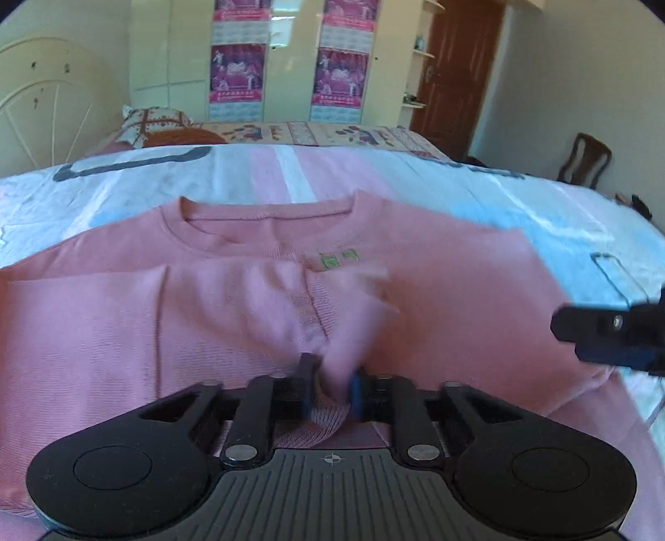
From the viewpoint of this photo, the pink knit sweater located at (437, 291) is 0.21 m away.
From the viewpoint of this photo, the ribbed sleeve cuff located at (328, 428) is 0.13 m away.
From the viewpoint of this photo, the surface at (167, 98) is 1.65 m away.
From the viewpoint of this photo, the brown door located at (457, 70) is 2.38 m away.
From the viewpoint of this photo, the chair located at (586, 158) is 1.72 m away.
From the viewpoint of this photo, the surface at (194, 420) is 0.07 m away.
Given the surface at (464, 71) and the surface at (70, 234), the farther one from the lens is the surface at (464, 71).
